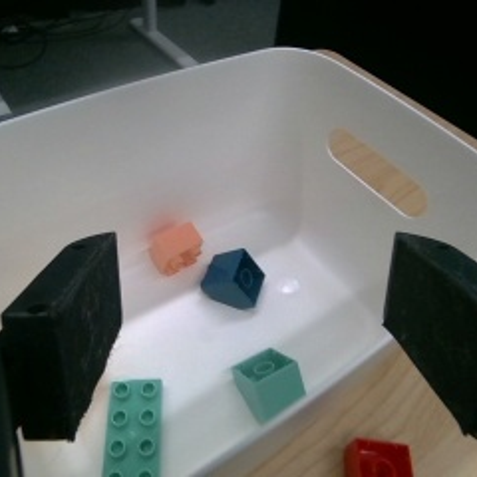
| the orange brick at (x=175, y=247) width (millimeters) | 38 |
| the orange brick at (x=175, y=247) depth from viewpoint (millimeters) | 311 |
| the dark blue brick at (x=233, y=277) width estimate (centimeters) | 4.1 |
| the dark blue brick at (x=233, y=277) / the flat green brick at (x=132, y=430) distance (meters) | 0.115 |
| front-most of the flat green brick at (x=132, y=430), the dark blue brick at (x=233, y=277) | flat green brick |
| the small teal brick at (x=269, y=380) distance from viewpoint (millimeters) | 256 |
